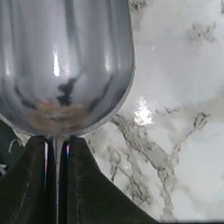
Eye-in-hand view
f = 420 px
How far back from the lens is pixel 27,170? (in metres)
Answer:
0.106 metres
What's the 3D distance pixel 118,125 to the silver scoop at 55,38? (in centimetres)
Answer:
17.2 centimetres
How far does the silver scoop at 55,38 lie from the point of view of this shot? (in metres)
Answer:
0.121 metres
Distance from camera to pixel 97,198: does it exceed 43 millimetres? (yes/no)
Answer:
yes
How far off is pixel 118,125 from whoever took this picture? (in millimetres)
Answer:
289 millimetres
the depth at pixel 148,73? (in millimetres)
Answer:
265 millimetres
